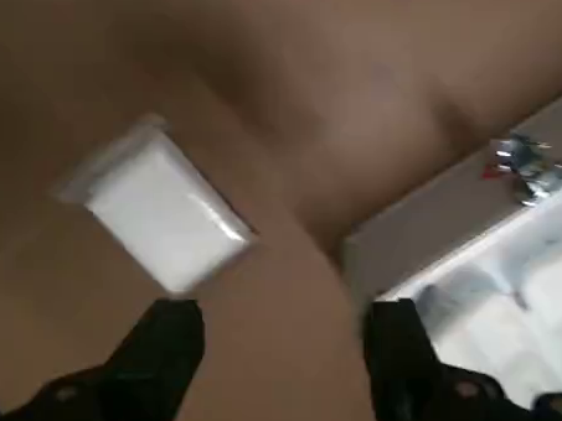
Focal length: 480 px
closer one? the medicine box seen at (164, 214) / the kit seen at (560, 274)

kit

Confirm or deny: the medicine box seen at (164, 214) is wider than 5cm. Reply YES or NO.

YES

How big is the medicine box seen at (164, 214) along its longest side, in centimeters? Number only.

12

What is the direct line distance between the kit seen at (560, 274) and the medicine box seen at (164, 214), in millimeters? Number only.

255

